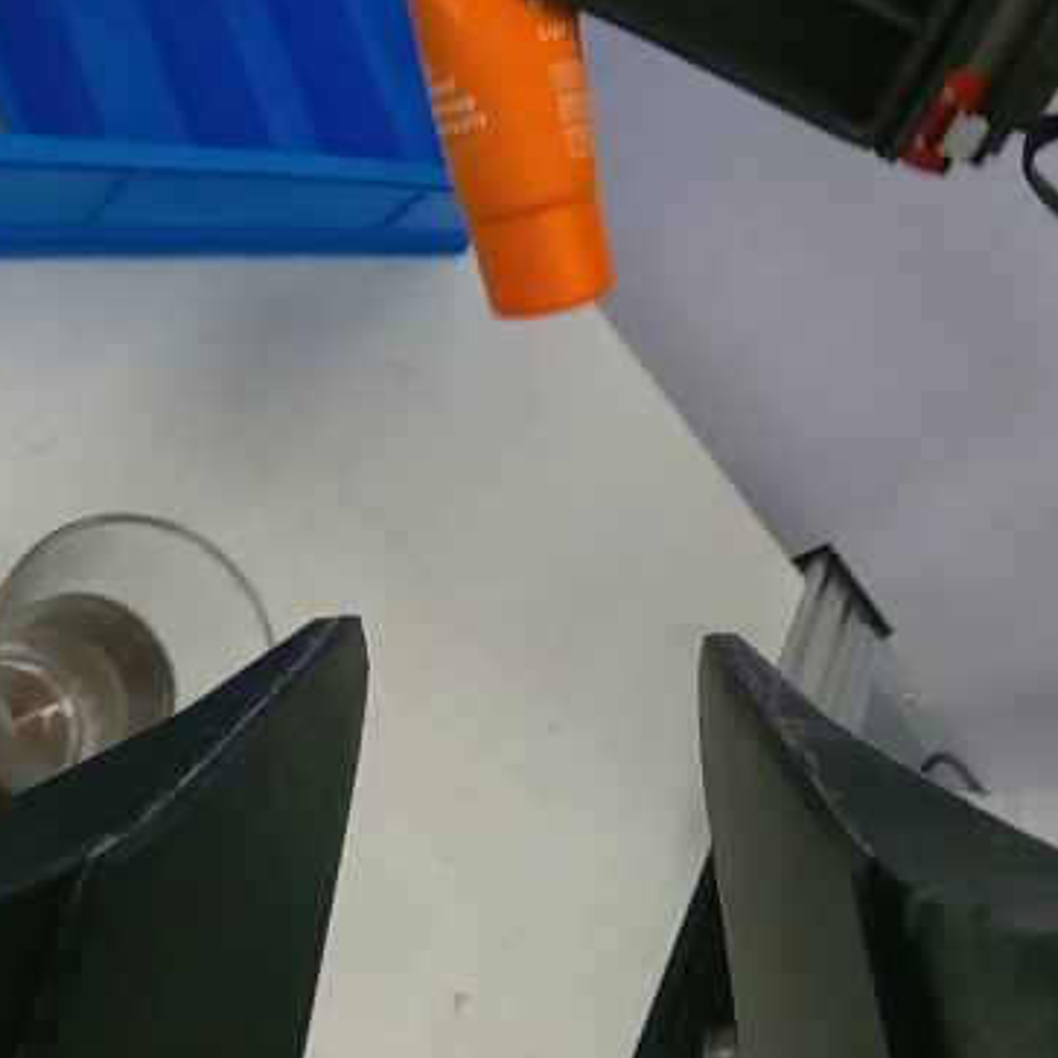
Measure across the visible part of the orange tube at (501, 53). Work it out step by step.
Actual size ~ 3.1 cm
Edges: (426, 67), (578, 39)
Size in pixels = sqrt((578 - 426)**2 + (67 - 39)**2) = 155 px
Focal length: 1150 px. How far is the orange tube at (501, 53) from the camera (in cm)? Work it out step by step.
Distance = focal length * actual size / size in pixels = 1150 * 3.1 / 155 = 23.0 cm
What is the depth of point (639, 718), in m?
0.658
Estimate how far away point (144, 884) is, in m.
0.078
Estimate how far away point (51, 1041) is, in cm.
6.5
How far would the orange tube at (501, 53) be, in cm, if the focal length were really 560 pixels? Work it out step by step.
Distance = focal length * actual size / size in pixels = 560 * 3.1 / 155 = 11.2 cm
